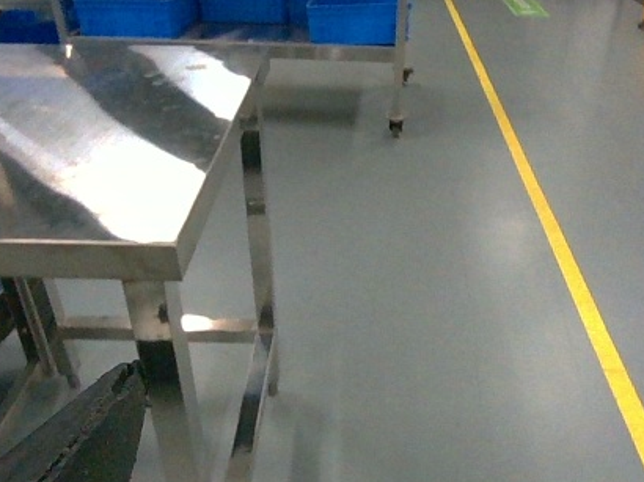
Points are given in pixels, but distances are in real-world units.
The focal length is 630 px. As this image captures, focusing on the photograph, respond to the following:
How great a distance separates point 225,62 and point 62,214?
505 millimetres

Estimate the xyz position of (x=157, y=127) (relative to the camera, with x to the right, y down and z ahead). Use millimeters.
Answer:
(-195, -135, 756)

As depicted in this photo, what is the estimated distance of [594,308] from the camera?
5.614ft

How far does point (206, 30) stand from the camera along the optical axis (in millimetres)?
2837

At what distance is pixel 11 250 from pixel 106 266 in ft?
0.262

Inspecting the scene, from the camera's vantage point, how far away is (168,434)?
26.17 inches

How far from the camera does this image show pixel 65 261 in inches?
21.19

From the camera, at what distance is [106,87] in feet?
2.923

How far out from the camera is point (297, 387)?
1467 millimetres

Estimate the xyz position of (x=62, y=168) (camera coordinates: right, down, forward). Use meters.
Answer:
(-0.269, -0.075, 0.660)

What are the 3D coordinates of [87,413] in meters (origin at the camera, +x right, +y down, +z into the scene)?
(-0.031, 0.023, 0.085)

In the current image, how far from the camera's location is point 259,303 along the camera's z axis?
51.56 inches

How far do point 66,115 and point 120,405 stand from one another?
786 mm

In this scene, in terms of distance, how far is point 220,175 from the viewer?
700 millimetres

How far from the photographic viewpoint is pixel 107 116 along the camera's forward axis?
31.09 inches
